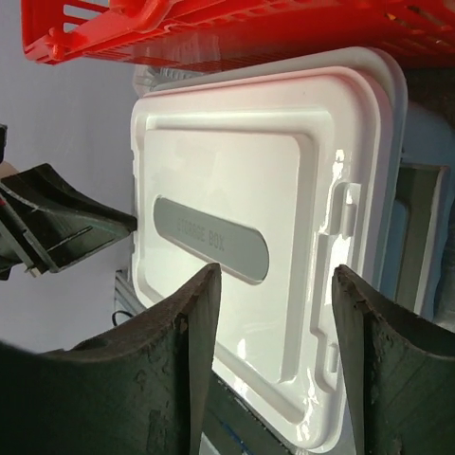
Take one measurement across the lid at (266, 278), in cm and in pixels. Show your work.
True size ≈ 21.4 cm
Edges: (264, 76), (269, 423)
Size in pixels = √((269 - 264)² + (423 - 76)²) = 347 px
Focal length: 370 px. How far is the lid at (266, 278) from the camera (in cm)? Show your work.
Distance from the camera = focal length · true size / size in pixels = 370 · 21.4 / 347 = 22.8 cm
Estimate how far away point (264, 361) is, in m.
0.237
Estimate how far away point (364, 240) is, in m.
0.183
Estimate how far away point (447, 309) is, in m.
0.304
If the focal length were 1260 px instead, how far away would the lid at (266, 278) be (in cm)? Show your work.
Distance from the camera = focal length · true size / size in pixels = 1260 · 21.4 / 347 = 77.7 cm
